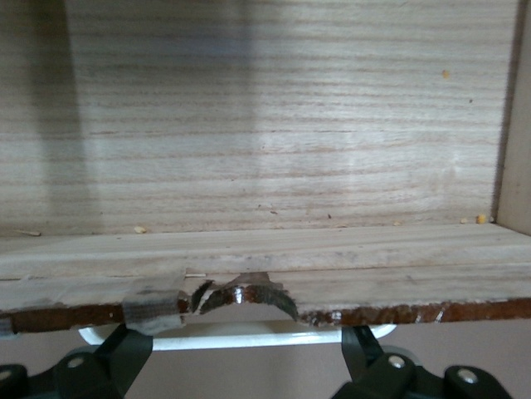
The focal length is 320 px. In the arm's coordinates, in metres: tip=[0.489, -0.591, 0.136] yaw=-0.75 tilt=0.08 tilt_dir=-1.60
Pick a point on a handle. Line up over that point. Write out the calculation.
Handle: pixel (241, 337)
Where the gripper would land: (248, 293)
Offset right in the image ≈ -0.006 m
Offset up in the image ≈ -0.027 m
Image right, in the arm's axes = (cos(yaw), sin(yaw)) = (cos(-0.75), sin(-0.75)) = (0.732, -0.682)
Image up, in the arm's axes = (-sin(yaw), cos(yaw)) = (0.682, 0.732)
Move = offset right · image right + offset up · image up = -0.006 · (0.732, -0.682) + (-0.027) · (0.682, 0.732) = (-0.023, -0.016) m
Target = tip + move = (0.489, -0.591) + (-0.023, -0.016) = (0.466, -0.607) m
Distance to move = √((-0.023)² + (-0.016)²) = 0.028 m
Already lined up (within 0.02 m)? 0.028 ≥ 0.02, so no
